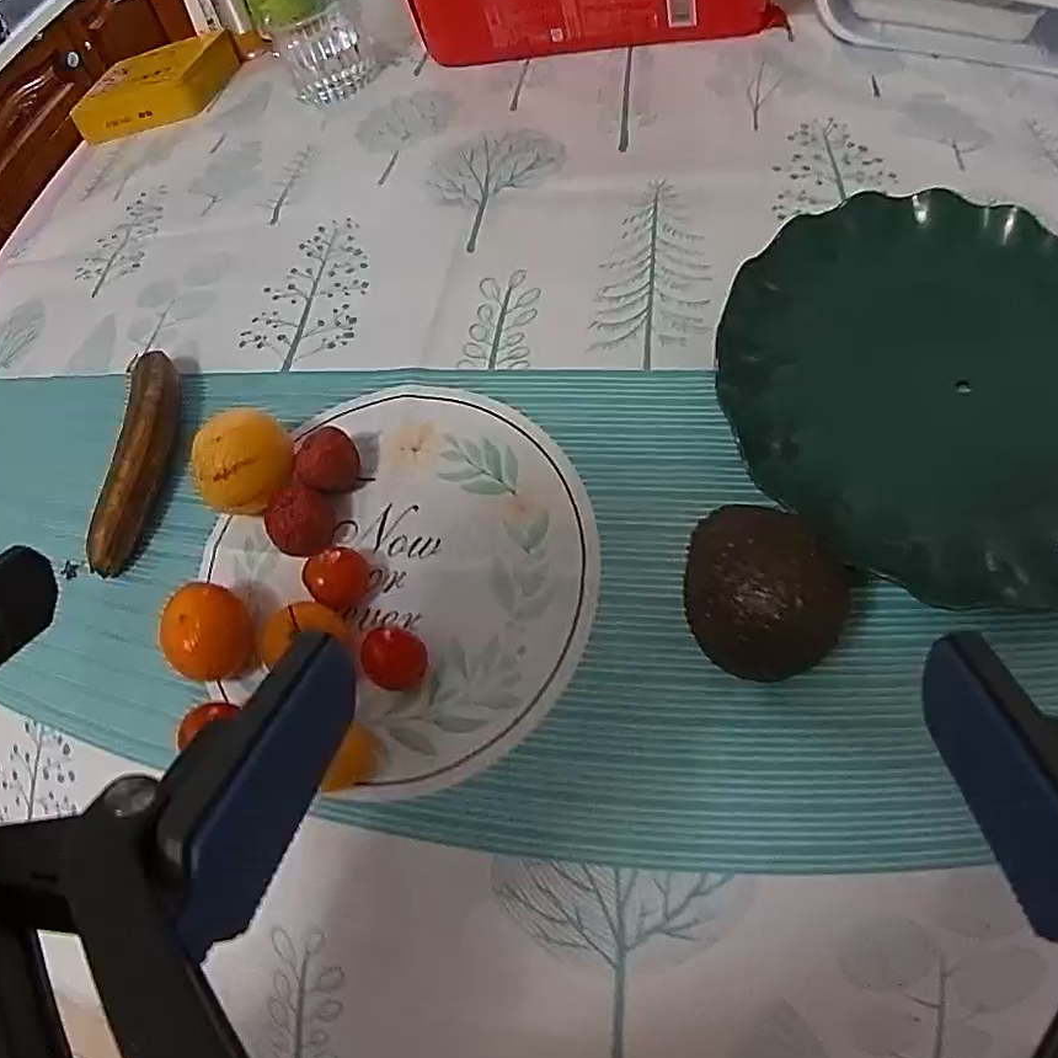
Q1. Want the dark round avocado closer to the image centre? Push it from which side, right or left?
A1. Right.

Q2. If each had a box made to fit it snugly and you swapped their boxes, which would rattle around loosely, the dark round avocado or the dark green scalloped plate at 940,375?
A2. The dark round avocado.

Q3. Which half of the photo would you search to find the dark green scalloped plate at 940,375, right or left?
A3. Right.

Q4. Suppose a life-size photo of the dark green scalloped plate at 940,375 is scaled to the real-world size of the dark round avocado. Does it get enlarged?
A4. No.

Q5. Sharing only one half of the picture, left or right, which half would mostly show the dark round avocado?
A5. Right.

Q6. Which edge of the photo, right or left, is the dark green scalloped plate at 940,375 nearer to?
A6. Right.

